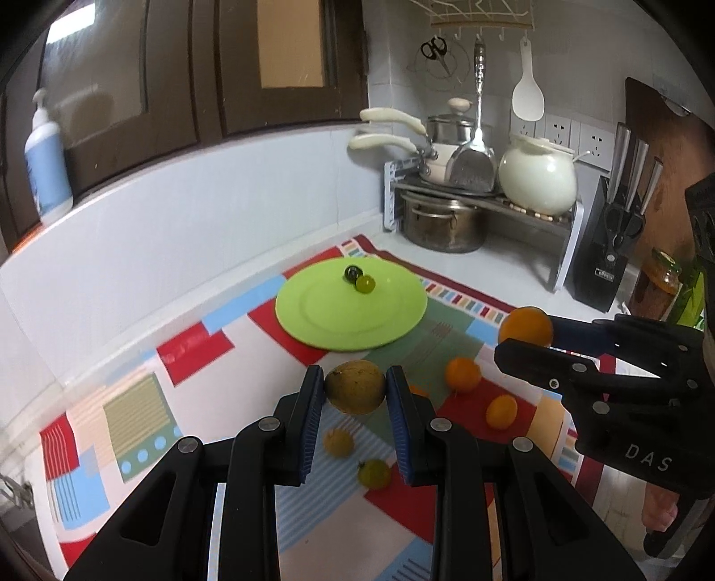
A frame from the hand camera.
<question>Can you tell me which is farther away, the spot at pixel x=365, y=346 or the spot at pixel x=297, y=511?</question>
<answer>the spot at pixel x=365, y=346</answer>
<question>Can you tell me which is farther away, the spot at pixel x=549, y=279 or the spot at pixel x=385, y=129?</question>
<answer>the spot at pixel x=385, y=129</answer>
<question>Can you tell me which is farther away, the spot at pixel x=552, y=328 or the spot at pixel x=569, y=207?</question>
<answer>the spot at pixel x=569, y=207</answer>
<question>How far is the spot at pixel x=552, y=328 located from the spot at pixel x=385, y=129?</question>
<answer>56.8 centimeters</answer>
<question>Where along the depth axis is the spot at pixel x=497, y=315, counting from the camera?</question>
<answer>37.9 centimeters</answer>
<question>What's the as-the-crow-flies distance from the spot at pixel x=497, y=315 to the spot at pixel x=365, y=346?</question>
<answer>21.5 centimeters</answer>
